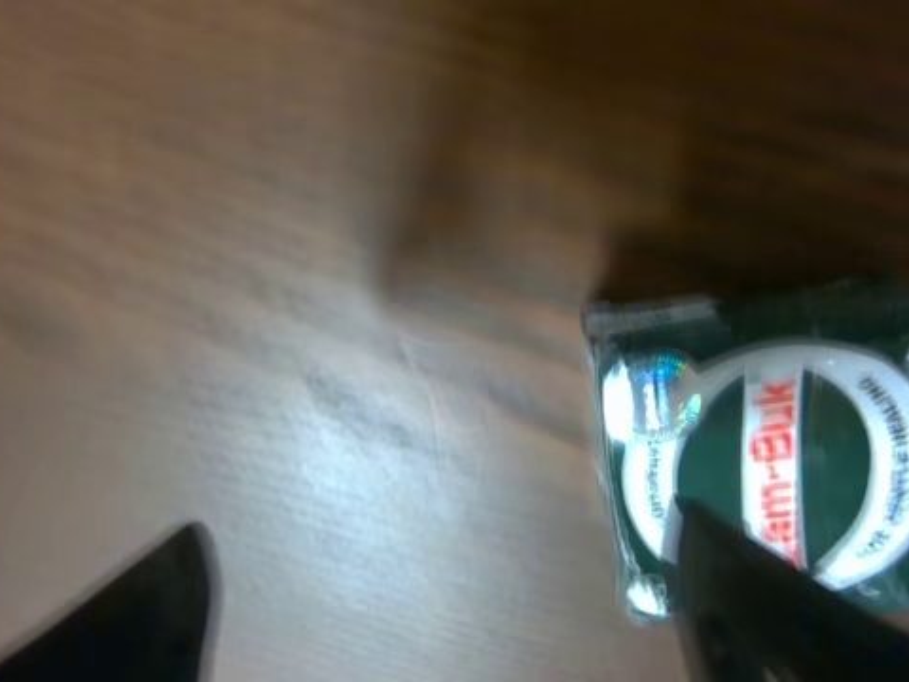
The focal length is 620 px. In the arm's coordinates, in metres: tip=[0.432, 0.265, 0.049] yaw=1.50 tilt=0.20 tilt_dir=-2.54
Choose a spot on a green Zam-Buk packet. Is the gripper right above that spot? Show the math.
Green Zam-Buk packet: at (779, 400)
Spot straight below the gripper: (452, 419)
Error right in the image ≈ 0.058 m
Error up in the image ≈ 0.022 m
Image right, in the arm's axes = (cos(yaw), sin(yaw)) = (cos(1.50), sin(1.50)) = (0.071, 0.997)
Image up, in the arm's axes = (-sin(yaw), cos(yaw)) = (-0.997, 0.071)
Move = error right * image right + error up * image up = 0.058 * (0.071, 0.997) + 0.022 * (-0.997, 0.071) = (-0.018, 0.059) m
New position = tip + move = (0.432, 0.265) + (-0.018, 0.059) = (0.414, 0.324) m
Distance to move = sqrt((-0.018)^2 + 0.059^2) = 0.062 m
Lined up (within 0.02 m)? 0.062 >= 0.02, so no
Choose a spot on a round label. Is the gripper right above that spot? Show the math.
Round label: at (834, 413)
Spot straight below the gripper: (452, 419)
Error right in the image ≈ 0.067 m
Error up in the image ≈ 0.020 m
Image right, in the arm's axes = (cos(yaw), sin(yaw)) = (cos(1.50), sin(1.50)) = (0.071, 0.997)
Image up, in the arm's axes = (-sin(yaw), cos(yaw)) = (-0.997, 0.071)
Move = error right * image right + error up * image up = 0.067 * (0.071, 0.997) + 0.020 * (-0.997, 0.071) = (-0.015, 0.068) m
New position = tip + move = (0.432, 0.265) + (-0.015, 0.068) = (0.417, 0.333) m
Distance to move = sqrt((-0.015)^2 + 0.068^2) = 0.070 m
Lined up (within 0.02 m)? 0.070 >= 0.02, so no
